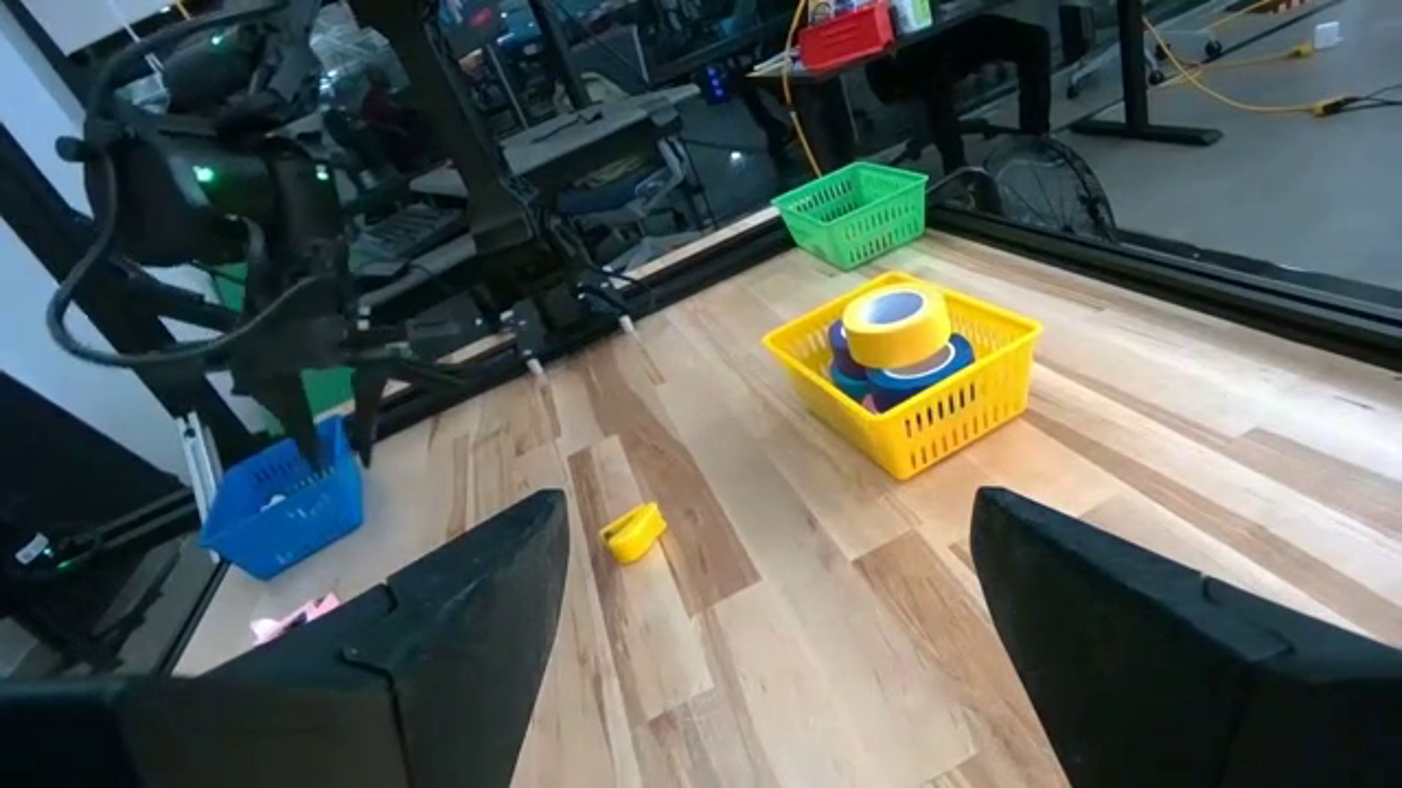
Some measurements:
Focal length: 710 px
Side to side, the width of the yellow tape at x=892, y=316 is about 56 millimetres.
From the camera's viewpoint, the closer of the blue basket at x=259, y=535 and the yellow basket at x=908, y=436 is the yellow basket.
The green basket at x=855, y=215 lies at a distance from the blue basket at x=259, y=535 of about 579 millimetres.
